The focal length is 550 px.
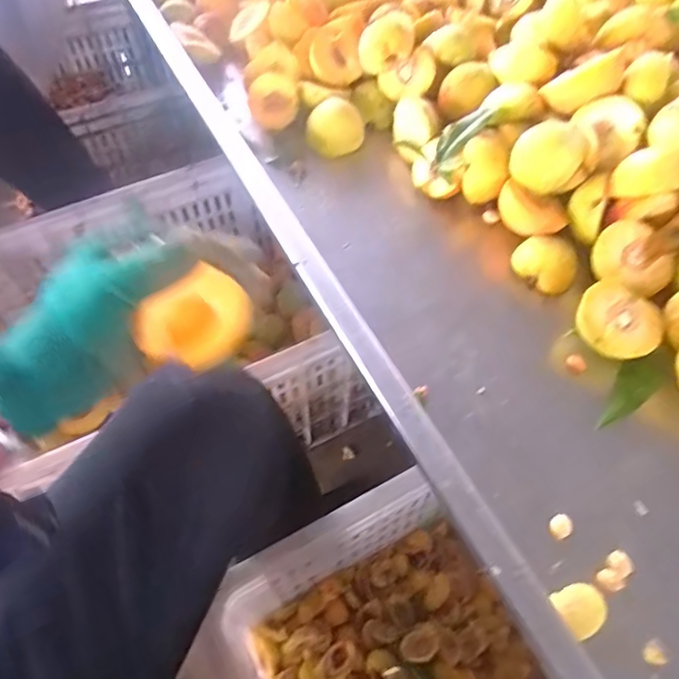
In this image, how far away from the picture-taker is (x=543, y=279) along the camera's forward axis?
0.49 metres

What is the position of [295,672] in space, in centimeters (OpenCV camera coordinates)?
(-4.7, 35.5, 58.7)

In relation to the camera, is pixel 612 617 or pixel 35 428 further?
pixel 612 617

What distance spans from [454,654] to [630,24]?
2.236ft

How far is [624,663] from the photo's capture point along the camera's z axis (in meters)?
0.33

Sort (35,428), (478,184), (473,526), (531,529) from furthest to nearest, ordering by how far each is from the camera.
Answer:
(478,184) → (531,529) → (473,526) → (35,428)

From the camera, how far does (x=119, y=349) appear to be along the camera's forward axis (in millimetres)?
286

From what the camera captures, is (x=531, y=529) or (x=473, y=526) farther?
(x=531, y=529)

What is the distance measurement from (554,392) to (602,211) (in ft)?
0.56

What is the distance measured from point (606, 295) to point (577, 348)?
48 millimetres

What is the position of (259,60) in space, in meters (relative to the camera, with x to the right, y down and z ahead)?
(-0.091, -0.315, 0.621)

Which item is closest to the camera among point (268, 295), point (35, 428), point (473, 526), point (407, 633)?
point (35, 428)

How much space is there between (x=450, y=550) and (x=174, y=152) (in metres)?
0.80

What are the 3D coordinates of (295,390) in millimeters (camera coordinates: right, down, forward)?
(-53, 62, 671)

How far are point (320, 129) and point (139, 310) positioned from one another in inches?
14.52

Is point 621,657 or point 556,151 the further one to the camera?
point 556,151

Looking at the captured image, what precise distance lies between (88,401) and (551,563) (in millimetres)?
304

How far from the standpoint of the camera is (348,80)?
0.61m

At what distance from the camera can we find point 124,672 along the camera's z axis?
38.4cm

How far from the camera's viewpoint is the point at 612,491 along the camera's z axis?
15.39 inches

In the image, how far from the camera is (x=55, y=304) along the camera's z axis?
0.27m

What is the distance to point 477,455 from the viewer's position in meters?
0.40

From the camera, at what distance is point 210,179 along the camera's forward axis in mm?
782
